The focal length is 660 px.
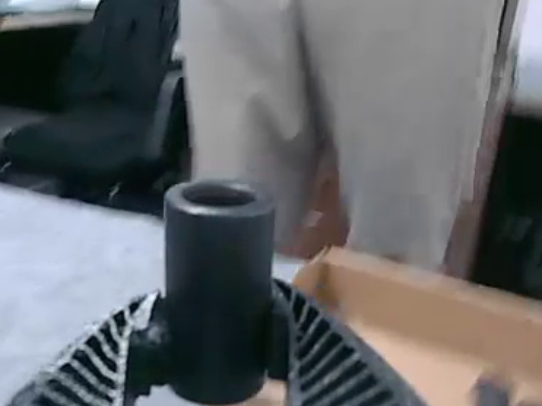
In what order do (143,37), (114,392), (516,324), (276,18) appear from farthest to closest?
(143,37) → (276,18) → (516,324) → (114,392)

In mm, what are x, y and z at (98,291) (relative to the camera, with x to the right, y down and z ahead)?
(-112, 57, 429)

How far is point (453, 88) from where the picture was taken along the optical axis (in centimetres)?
58.4

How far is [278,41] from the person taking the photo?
604 mm

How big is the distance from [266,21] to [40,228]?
267 mm

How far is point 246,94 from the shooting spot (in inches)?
24.90

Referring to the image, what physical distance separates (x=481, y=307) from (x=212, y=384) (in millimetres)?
303

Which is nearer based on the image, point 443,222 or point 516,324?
point 516,324

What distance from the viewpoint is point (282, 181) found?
0.673m

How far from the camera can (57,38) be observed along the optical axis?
1899 millimetres

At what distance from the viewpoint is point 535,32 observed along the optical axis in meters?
1.431

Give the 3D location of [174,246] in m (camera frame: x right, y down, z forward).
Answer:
(-0.016, 0.007, 0.112)

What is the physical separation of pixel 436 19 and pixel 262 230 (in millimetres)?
496

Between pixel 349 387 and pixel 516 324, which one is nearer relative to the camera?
pixel 349 387

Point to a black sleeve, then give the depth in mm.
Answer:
(218, 291), 110 mm

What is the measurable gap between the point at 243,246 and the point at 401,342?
31.5cm

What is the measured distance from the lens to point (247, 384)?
11.9cm

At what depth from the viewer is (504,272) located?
135.9 centimetres
